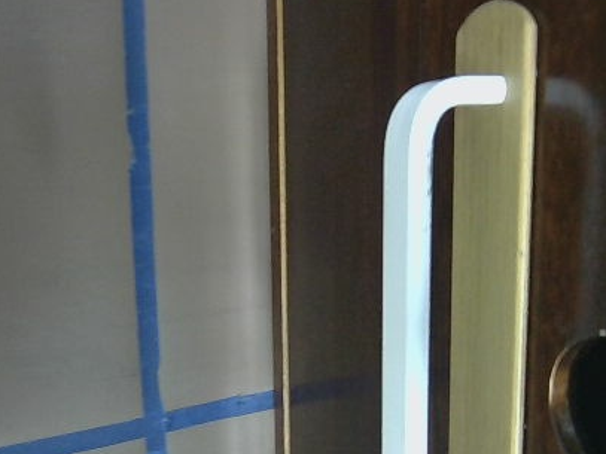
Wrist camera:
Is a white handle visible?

Yes.

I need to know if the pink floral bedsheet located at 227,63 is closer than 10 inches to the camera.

This photo doesn't show any pink floral bedsheet.

